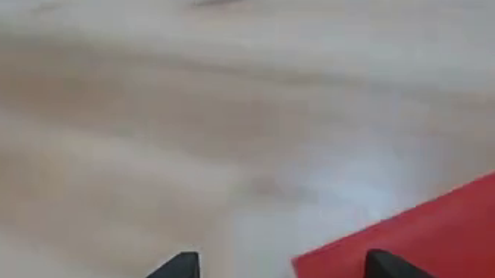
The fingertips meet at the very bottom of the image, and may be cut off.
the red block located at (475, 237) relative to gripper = 5 centimetres to the right, 0 centimetres up, 1 centimetre forward
